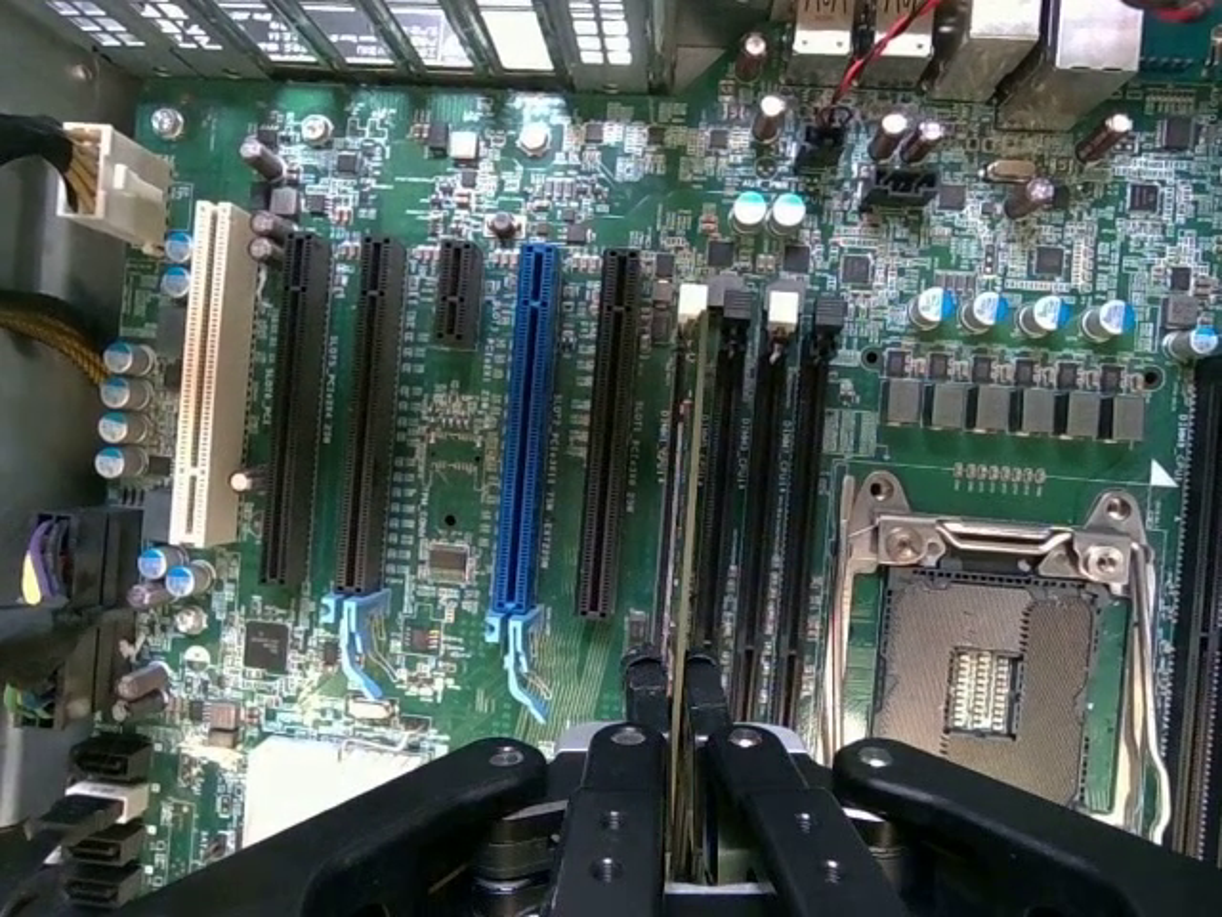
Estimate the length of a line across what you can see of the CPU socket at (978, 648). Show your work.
Actual size ≈ 7.5 cm
Endpoints: (828, 637), (1151, 661)
Apparent size = √((1151 − 828)² + (661 − 637)²) = 324 px
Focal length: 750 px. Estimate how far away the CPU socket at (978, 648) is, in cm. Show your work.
Depth = focal length × actual size / apparent size = 750 × 7.5 / 324 = 17.4 cm
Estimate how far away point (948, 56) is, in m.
0.168
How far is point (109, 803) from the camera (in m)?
0.191
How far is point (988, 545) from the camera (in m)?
0.180
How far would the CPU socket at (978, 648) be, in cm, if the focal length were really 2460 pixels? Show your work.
Depth = focal length × actual size / apparent size = 2460 × 7.5 / 324 = 56.9 cm
